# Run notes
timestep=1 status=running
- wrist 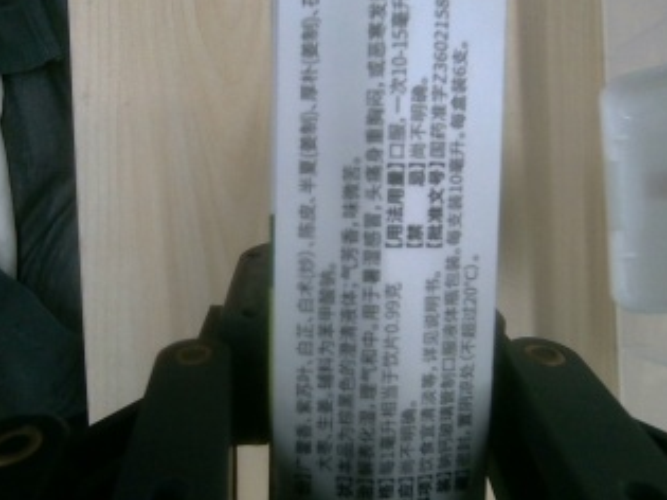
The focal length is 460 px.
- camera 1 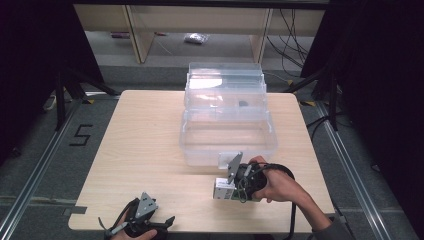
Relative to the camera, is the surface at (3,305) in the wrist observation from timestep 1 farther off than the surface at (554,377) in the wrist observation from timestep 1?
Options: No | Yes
Yes
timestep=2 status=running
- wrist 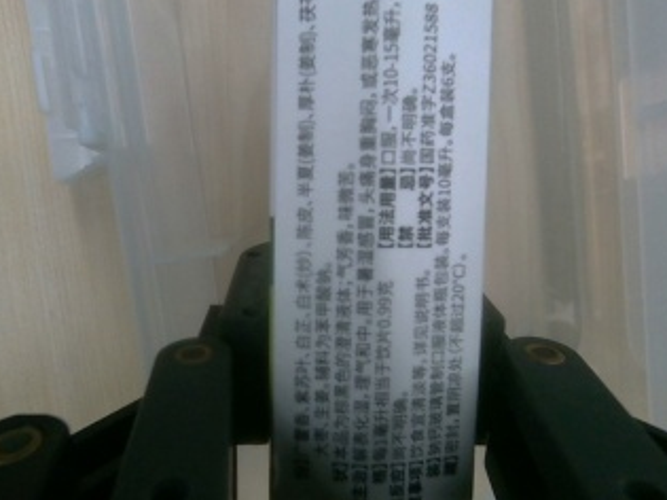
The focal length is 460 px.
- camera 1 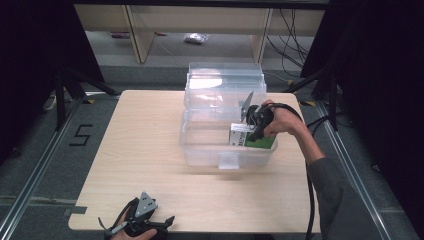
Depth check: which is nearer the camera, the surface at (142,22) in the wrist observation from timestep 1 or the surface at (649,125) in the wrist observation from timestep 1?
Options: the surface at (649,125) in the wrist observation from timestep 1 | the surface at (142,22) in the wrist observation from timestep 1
the surface at (649,125) in the wrist observation from timestep 1
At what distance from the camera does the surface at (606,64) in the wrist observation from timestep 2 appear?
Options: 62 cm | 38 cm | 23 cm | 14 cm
23 cm
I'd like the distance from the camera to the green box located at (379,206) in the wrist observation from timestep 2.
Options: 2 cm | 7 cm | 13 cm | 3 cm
7 cm
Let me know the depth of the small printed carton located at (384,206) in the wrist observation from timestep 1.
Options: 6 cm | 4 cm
6 cm
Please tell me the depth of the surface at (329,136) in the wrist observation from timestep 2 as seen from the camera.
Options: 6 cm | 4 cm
6 cm
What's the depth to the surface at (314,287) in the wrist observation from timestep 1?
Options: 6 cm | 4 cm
6 cm
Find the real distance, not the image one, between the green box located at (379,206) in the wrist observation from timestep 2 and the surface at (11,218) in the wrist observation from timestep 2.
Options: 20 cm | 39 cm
20 cm
